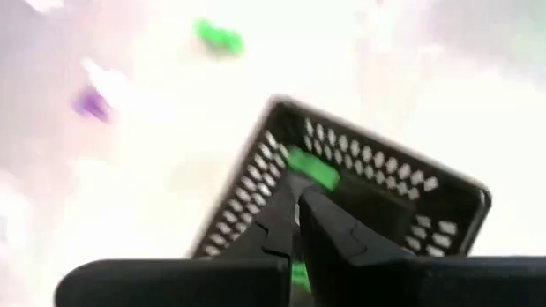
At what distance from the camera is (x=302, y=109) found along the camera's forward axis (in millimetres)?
149

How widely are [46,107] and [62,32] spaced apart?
0.071 m

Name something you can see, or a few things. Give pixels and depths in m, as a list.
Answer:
- green trinket (310, 168): 0.180 m

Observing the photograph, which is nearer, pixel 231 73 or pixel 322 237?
pixel 322 237

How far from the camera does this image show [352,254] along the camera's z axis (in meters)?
0.060

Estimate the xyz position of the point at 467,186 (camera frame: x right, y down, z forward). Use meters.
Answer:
(0.086, 0.015, 0.126)

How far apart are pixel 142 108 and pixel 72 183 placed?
81 mm

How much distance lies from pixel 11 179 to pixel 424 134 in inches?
12.67

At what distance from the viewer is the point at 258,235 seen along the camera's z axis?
6.8cm

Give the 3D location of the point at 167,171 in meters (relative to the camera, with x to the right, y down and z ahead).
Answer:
(-0.079, 0.013, 0.214)

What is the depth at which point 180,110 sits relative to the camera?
0.221 m

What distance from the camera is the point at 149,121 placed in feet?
0.734

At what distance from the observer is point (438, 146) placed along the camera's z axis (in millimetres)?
183

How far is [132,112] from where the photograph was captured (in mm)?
228

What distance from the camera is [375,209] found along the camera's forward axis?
0.583 ft

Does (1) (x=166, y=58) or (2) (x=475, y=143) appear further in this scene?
(1) (x=166, y=58)

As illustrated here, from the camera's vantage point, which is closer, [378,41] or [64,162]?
[378,41]

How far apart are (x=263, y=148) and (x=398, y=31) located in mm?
132
